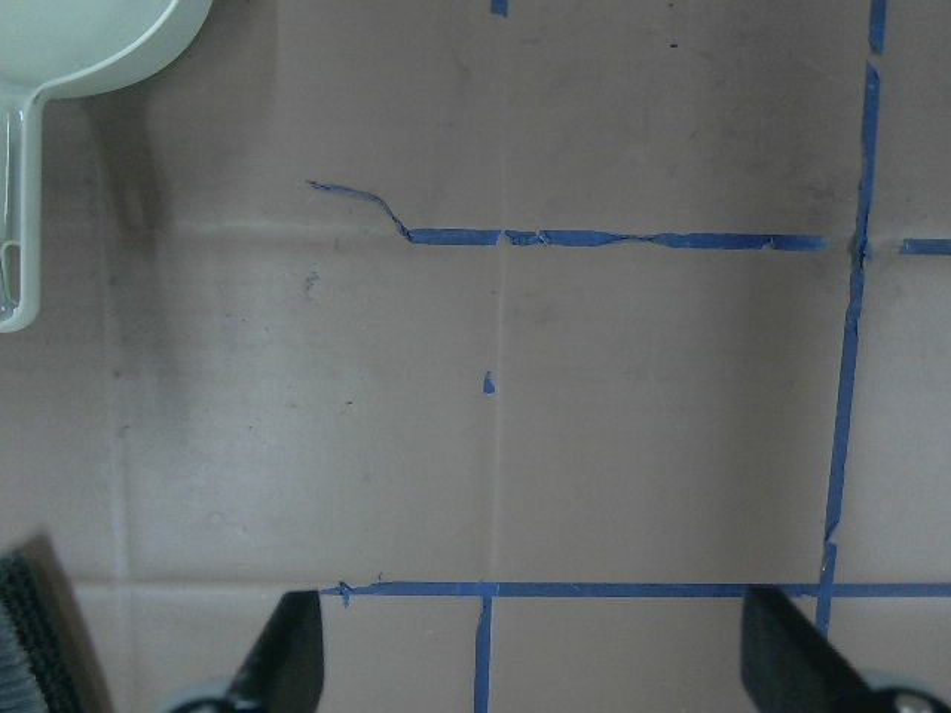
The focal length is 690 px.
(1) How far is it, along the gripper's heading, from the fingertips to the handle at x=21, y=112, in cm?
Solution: 22.3 centimeters
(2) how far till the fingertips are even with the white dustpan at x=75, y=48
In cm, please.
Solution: 28.6 centimeters
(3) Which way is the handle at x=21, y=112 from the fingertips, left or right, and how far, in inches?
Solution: Left: 10.1 inches
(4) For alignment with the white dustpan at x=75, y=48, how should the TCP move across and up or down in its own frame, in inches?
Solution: Left: 10.3 inches / up: 8.5 inches
